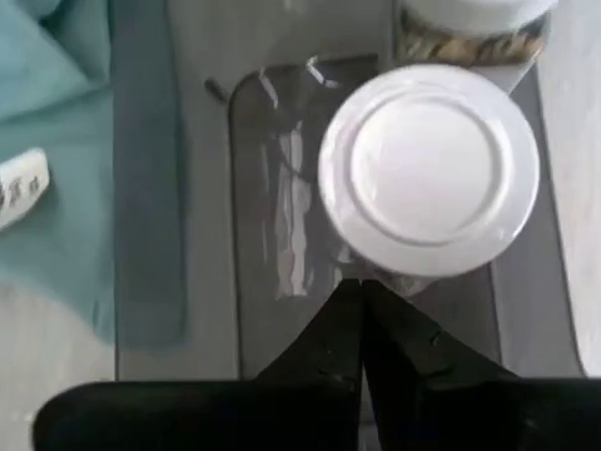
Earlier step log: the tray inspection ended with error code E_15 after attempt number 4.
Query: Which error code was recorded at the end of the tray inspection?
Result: The recorded error code was E_15.
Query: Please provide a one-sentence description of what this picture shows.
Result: A dark gripper extends over a grey surface holding a clear container, a round white lid and part of a second white-topped jar, with a teal cloth bearing a white tag on the left.
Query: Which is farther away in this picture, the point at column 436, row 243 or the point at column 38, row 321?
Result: the point at column 38, row 321
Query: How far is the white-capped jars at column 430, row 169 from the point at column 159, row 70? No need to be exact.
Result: 0.17 meters
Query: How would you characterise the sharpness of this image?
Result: The image is somewhat blurry and lacks fine detail.
